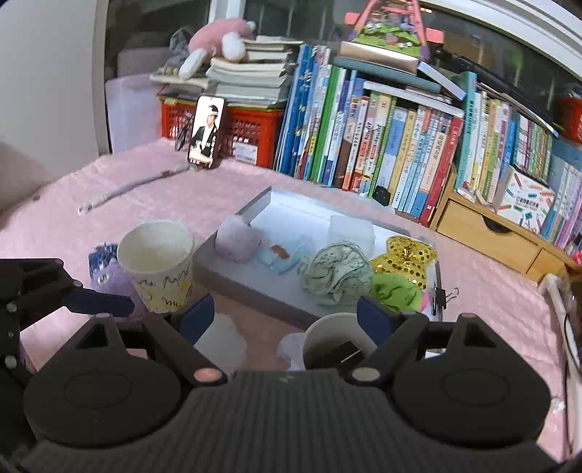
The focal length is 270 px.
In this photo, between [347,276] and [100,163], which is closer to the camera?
[347,276]

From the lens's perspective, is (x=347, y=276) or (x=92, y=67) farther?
(x=92, y=67)

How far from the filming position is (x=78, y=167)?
49.9 centimetres

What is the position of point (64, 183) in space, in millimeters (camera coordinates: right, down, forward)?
(-495, -106, 446)

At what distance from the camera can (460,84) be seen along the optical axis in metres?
0.391

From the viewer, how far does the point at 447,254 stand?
427 mm

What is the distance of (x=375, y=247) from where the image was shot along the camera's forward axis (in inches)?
16.06

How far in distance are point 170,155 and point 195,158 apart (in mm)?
96

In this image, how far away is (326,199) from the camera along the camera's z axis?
0.531m

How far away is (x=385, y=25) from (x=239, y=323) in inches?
24.04

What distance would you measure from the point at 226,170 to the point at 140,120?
12.54 inches

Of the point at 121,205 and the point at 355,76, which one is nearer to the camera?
the point at 121,205

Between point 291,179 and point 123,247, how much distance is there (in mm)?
405

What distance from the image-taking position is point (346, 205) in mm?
523

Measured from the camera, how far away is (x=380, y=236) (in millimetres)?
423

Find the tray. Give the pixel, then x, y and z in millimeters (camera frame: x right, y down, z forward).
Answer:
[233, 284], at (-57, 55, 278)

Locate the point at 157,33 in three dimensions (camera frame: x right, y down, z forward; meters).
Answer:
(-0.359, -0.547, 0.537)

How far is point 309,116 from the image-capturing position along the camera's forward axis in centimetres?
51.7
